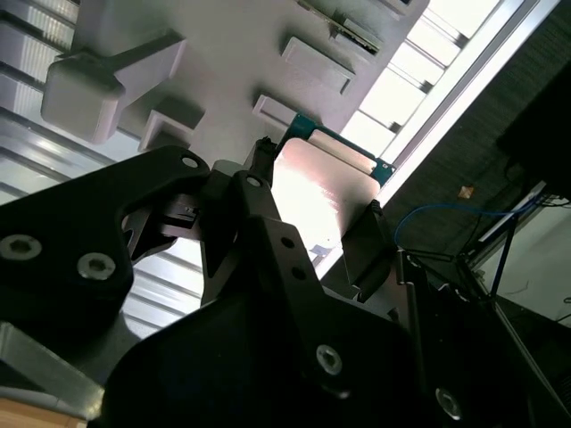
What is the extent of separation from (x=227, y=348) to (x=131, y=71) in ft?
0.55

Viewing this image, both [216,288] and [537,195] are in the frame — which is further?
[537,195]

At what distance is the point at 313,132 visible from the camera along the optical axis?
151 millimetres

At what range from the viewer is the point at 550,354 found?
61.14 inches

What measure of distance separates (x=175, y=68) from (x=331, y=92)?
0.401 ft

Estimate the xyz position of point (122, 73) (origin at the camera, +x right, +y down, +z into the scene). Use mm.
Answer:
(-79, -67, 171)

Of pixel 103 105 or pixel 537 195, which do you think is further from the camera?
pixel 537 195

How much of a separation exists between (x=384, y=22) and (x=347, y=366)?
0.26 m

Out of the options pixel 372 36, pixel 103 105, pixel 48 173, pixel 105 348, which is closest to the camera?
pixel 105 348

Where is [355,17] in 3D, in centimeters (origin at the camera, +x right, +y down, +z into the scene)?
(5.1, -13.9, 25.1)

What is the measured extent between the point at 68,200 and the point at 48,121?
102mm

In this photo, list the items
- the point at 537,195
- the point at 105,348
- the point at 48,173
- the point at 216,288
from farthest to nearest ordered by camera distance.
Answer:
the point at 537,195
the point at 48,173
the point at 216,288
the point at 105,348

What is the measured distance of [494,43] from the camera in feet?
0.86

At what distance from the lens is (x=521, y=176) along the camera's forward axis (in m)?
1.18

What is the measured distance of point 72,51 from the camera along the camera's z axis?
265 millimetres

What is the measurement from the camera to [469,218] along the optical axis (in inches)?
50.66

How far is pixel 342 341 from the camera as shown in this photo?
0.231 feet

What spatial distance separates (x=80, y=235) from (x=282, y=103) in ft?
0.77

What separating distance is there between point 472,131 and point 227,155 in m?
1.06

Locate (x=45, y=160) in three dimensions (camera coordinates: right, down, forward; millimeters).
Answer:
(-218, -46, 319)

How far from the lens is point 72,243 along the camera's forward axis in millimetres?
68

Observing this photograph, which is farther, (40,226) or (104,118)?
(104,118)

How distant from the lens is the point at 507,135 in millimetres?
1104
